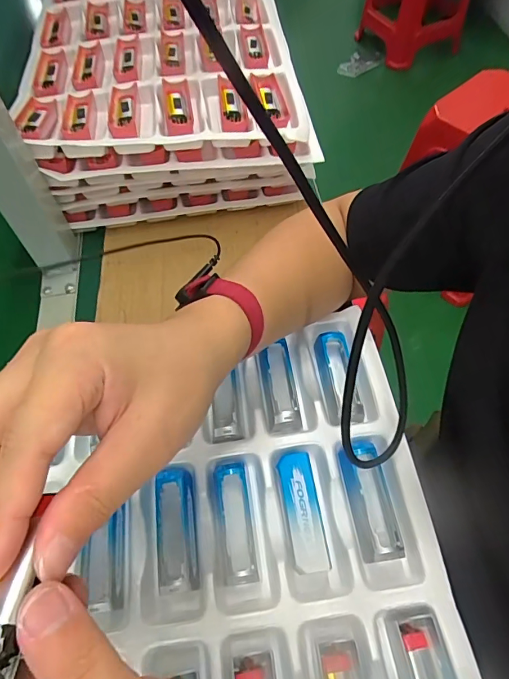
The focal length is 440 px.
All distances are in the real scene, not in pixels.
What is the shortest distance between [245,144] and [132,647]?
0.43m

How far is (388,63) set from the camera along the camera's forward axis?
2.08m

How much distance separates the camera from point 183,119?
441mm

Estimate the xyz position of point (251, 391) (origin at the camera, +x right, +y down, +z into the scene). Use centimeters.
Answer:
(-0.3, 4.3, 36.9)

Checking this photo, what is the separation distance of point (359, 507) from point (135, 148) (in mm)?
385

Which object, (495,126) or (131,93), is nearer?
(495,126)

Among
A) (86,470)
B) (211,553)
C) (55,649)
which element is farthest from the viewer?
(211,553)

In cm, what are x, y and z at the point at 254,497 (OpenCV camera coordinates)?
(0.0, 11.9, 33.6)

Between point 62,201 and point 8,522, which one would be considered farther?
point 62,201

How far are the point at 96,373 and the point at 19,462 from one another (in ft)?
0.13

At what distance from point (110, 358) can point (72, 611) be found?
91 mm

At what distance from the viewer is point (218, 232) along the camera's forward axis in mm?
514

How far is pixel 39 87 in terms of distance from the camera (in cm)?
49.2

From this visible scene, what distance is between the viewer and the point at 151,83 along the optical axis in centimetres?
47.5

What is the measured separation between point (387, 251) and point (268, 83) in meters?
0.28

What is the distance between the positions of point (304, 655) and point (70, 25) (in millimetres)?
774

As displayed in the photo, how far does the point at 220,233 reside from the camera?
20.20 inches

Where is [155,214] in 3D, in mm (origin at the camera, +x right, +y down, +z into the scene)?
(-117, -147, 508)

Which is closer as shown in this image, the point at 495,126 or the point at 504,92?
the point at 495,126

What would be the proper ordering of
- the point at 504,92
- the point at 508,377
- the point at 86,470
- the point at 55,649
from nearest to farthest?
the point at 55,649
the point at 86,470
the point at 508,377
the point at 504,92

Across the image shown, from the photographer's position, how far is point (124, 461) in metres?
0.18

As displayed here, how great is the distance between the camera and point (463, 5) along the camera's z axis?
206.2 centimetres

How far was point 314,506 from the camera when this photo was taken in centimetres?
31.7
